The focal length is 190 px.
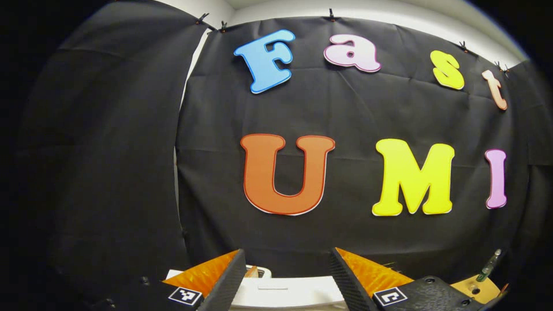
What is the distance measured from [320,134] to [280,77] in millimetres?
286

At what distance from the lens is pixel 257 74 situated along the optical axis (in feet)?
2.095

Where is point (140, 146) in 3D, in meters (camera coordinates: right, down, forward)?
(-0.472, -0.050, 0.509)

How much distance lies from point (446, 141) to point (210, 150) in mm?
848

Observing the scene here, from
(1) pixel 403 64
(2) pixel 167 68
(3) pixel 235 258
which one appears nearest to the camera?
(3) pixel 235 258

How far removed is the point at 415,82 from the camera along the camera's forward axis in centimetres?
48.3

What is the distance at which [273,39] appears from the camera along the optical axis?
0.637 m

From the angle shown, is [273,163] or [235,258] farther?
[273,163]

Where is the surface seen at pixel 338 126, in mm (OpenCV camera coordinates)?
(194, -107, 555)

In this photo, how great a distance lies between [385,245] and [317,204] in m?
0.292

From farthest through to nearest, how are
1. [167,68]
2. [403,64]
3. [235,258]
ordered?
[167,68], [403,64], [235,258]

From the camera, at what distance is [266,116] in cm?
61.6

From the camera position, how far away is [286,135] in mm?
593

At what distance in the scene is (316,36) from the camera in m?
0.601

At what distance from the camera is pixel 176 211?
1.946 feet

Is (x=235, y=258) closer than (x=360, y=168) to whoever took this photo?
Yes

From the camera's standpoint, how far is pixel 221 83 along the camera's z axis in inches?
26.12

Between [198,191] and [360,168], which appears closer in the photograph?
[360,168]

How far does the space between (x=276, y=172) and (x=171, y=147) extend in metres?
0.401

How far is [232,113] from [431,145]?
2.332 feet

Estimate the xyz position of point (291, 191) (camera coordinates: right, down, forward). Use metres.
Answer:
(0.045, 0.129, 0.564)

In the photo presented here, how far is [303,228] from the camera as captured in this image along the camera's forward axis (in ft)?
1.747

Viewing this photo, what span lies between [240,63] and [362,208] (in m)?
0.767
